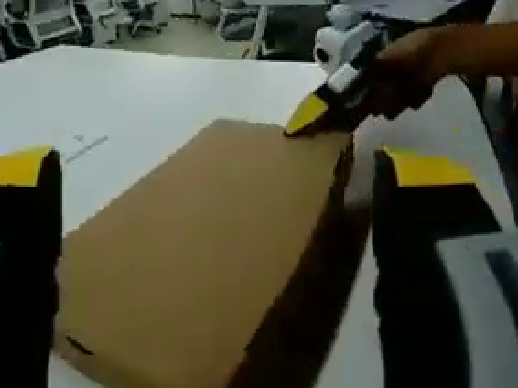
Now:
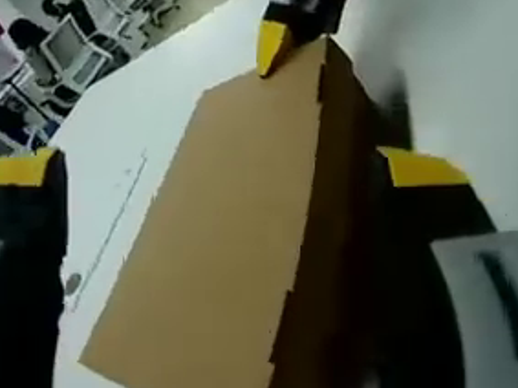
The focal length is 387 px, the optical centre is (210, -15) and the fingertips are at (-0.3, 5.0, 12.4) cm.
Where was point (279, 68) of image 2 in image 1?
[304, 135]
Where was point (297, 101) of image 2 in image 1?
[312, 168]
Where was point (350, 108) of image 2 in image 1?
[336, 198]
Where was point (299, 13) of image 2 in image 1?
[340, 105]
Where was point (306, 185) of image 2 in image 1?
[303, 237]
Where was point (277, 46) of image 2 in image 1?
[313, 118]
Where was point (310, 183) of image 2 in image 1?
[307, 237]
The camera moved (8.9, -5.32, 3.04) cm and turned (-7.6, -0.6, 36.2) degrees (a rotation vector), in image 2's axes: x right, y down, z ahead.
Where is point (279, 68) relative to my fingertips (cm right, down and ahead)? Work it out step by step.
In image 1: (304, 135)
Lens distortion: too large to triangulate
Estimated depth: about 33.4 cm
Right of the camera: about 6.1 cm
Down from the camera: about 7.4 cm
From the fingertips = (right, down, depth) - fingertips = (6.1, 7.4, 33.4) - (-0.3, 5.0, 12.4) = (6.4, 2.4, 21.0) cm
Is that point where the fingertips would close? no
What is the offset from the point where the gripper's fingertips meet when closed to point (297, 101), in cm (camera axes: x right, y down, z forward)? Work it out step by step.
In image 1: (312, 168)
Lens distortion: too large to triangulate
Estimated depth: about 27.7 cm
Right of the camera: about 6.5 cm
Down from the camera: about 8.8 cm
From the fingertips = (right, down, depth) - fingertips = (6.5, 8.8, 27.7) - (-0.3, 5.0, 12.4) = (6.8, 3.8, 15.3) cm
Is that point where the fingertips would close? no
